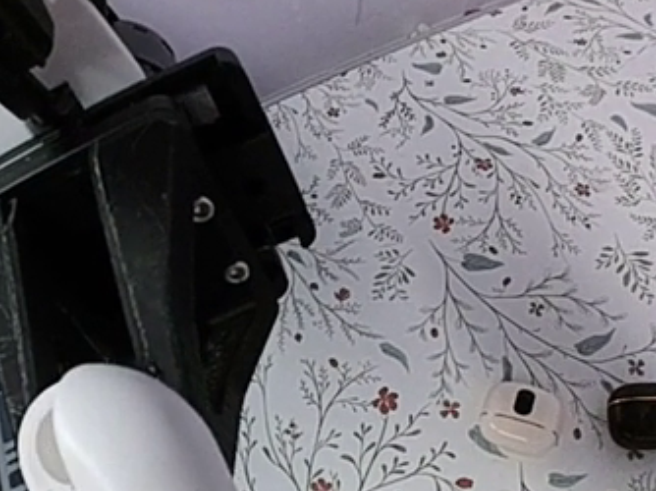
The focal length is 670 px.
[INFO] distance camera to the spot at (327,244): 0.56 m
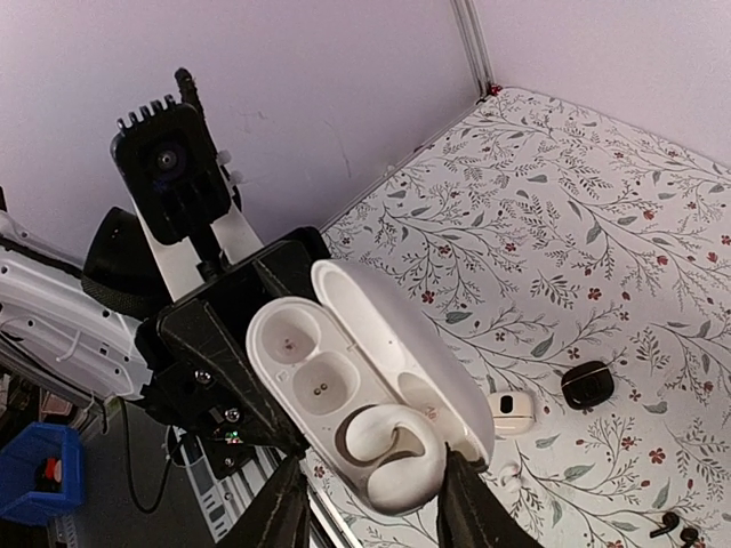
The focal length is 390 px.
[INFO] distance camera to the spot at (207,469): 0.46 m
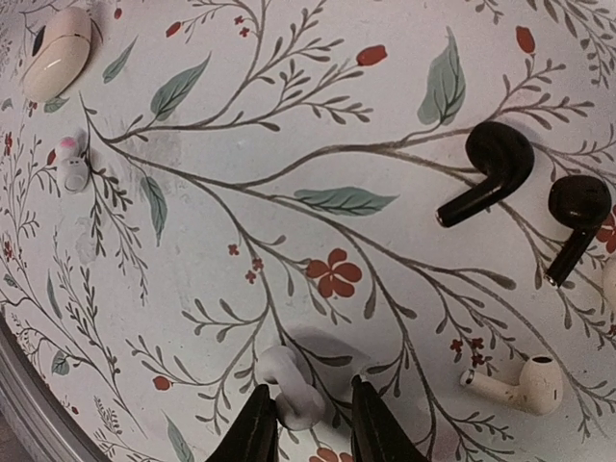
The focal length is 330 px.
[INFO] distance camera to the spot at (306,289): 0.10 m
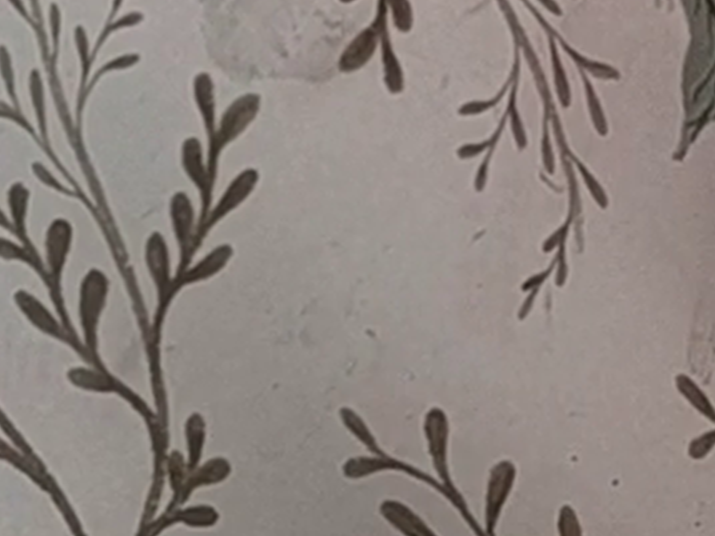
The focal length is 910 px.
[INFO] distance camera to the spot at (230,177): 0.11 m
